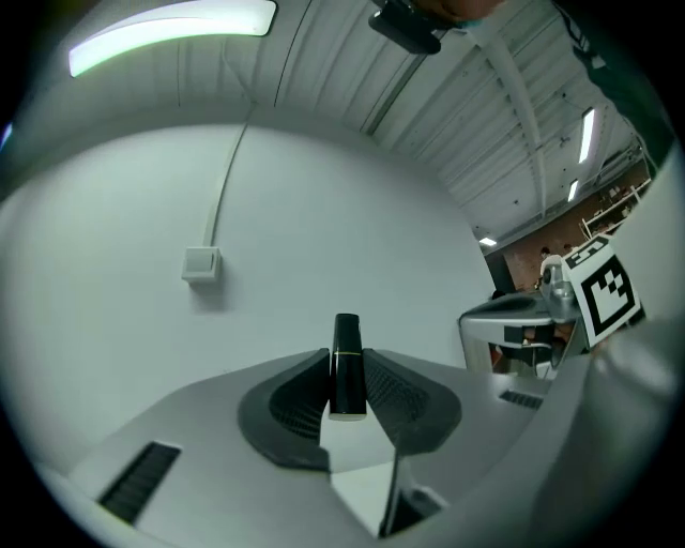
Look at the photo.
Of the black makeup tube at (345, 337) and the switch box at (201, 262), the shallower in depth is the black makeup tube.
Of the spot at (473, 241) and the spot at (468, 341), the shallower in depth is the spot at (468, 341).
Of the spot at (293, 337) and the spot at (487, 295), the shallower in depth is the spot at (293, 337).
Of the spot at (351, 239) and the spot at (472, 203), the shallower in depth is the spot at (351, 239).
